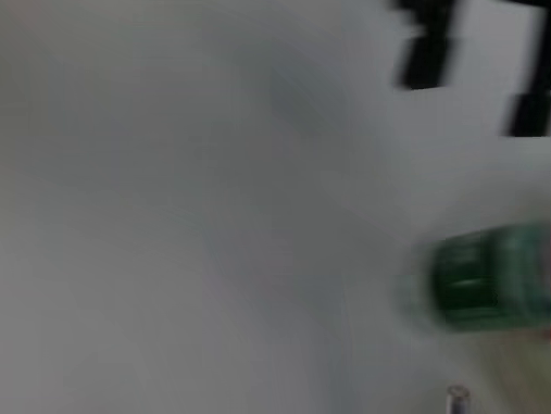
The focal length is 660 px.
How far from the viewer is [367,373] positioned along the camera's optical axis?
1.310 feet

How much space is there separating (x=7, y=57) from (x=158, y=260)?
0.122m

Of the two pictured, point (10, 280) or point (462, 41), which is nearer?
point (10, 280)

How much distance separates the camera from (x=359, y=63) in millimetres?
439

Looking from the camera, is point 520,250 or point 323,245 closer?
point 520,250

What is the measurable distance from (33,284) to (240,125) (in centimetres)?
14.4

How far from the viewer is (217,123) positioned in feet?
1.222

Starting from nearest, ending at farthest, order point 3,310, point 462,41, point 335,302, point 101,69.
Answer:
point 3,310 → point 101,69 → point 335,302 → point 462,41

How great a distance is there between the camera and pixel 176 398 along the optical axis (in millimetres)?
331

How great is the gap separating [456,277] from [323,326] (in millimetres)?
82

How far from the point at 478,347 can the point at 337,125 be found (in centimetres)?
18.2

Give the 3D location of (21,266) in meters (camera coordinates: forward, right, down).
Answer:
(0.303, -0.116, 0.027)

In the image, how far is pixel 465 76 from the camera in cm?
49.6

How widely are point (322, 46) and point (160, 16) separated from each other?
0.112 metres

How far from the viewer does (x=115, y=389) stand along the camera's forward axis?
0.316 meters

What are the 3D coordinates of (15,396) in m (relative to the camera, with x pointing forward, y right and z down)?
(0.292, -0.113, 0.082)

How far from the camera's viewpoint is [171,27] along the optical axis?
14.38 inches

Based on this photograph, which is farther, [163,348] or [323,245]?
[323,245]

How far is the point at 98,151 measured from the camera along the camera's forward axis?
33.2 cm

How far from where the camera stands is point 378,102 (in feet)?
1.454

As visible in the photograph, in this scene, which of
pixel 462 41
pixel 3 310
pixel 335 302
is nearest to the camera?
pixel 3 310

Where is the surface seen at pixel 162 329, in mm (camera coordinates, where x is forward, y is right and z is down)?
(334, -57, 62)

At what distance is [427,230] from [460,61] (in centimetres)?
13.9
